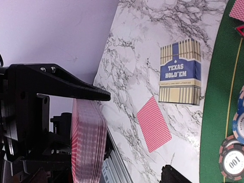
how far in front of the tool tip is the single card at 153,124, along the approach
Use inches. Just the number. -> 5.8
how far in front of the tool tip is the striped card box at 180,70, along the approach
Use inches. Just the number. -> 4.7
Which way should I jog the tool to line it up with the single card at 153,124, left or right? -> right
